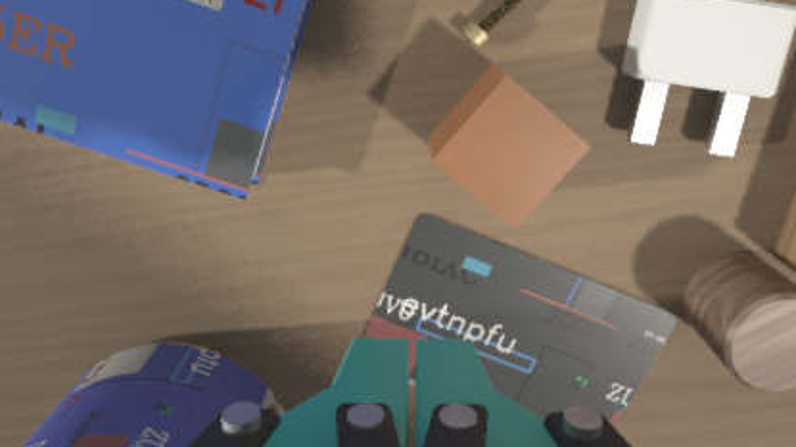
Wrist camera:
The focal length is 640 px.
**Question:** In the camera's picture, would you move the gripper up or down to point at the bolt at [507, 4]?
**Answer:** Head up to aim at the bolt at [507, 4].

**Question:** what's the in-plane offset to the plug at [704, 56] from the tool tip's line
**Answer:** Go 74 mm to the right and 47 mm up.

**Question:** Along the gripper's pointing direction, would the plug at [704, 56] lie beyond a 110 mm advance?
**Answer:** no

